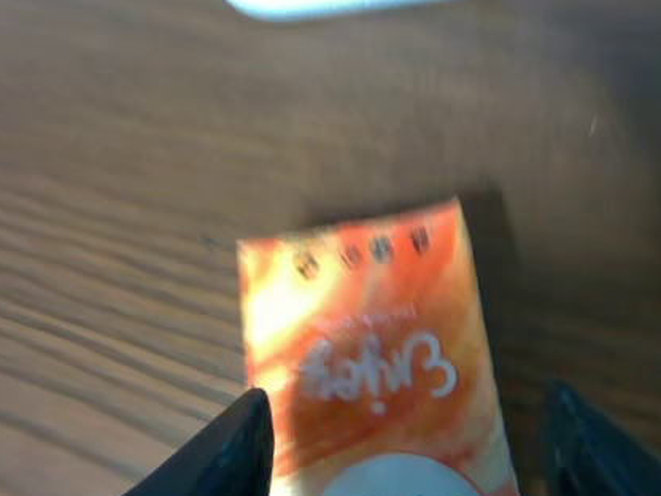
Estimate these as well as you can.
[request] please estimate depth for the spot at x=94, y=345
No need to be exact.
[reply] ~15 cm.
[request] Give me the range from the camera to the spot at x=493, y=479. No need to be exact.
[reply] ~9 cm.
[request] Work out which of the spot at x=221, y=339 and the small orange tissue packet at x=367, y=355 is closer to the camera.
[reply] The small orange tissue packet at x=367, y=355.
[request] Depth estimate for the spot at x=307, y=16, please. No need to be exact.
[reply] ~16 cm.
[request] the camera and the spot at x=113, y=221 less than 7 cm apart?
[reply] No.
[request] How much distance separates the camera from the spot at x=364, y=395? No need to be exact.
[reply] ~10 cm.
